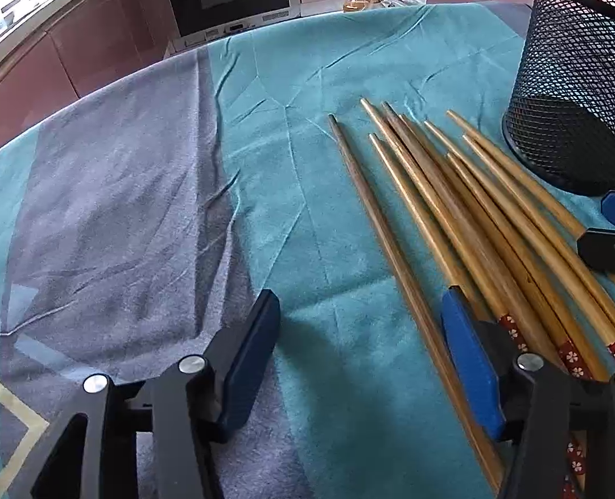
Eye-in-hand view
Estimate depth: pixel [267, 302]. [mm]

That's 116 mm.

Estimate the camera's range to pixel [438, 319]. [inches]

Depth: 4.7 in.

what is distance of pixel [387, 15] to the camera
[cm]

I'd say 24.0 cm.

